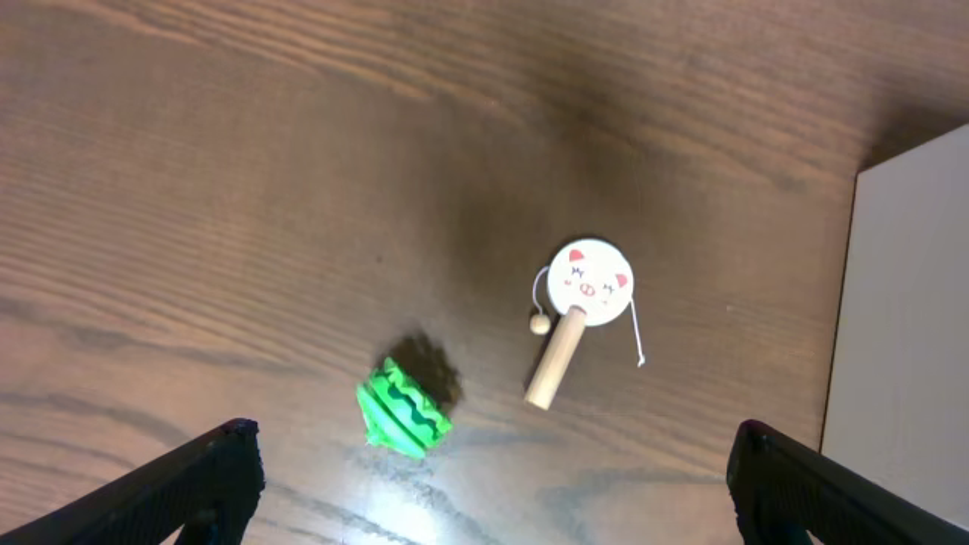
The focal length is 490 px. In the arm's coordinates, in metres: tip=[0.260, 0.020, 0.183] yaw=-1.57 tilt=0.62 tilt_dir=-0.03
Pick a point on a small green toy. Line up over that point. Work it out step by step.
Small green toy: at (409, 426)
Going straight down, the gripper lands at: (477, 386)
Error right in the image ≈ -0.033 m
Error up in the image ≈ -0.017 m
Image right, in the arm's axes = (cos(yaw), sin(yaw)) = (cos(-1.57), sin(-1.57)) = (0.001, -1.000)
Image up, in the arm's axes = (-sin(yaw), cos(yaw)) = (1.000, 0.001)
Move = error right * image right + error up * image up = -0.033 * (0.001, -1.000) + (-0.017) * (1.000, 0.001) = (-0.017, 0.033) m
New position = tip + move = (0.260, 0.020) + (-0.017, 0.033) = (0.243, 0.053) m
Length of the move = sqrt((-0.017)^2 + 0.033^2) = 0.037 m
Lined up before the move (within 0.02 m)? 0.037 >= 0.02, so no
